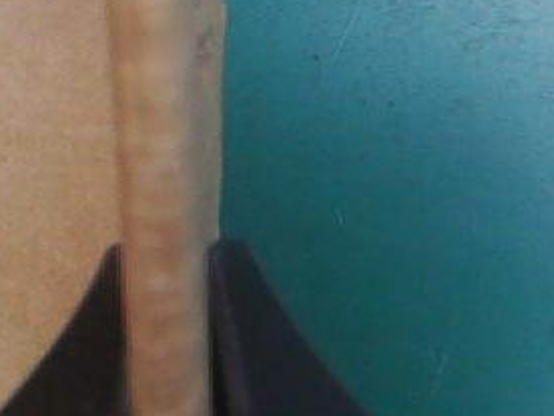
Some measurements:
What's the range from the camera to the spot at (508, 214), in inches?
13.1 inches.
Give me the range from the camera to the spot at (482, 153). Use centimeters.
33.7 centimeters.
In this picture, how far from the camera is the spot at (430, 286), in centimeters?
34.1 centimeters.
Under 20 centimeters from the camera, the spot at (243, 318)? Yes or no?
Yes.
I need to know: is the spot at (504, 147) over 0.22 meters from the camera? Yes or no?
Yes.
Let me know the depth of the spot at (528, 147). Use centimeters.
33.2 centimeters.
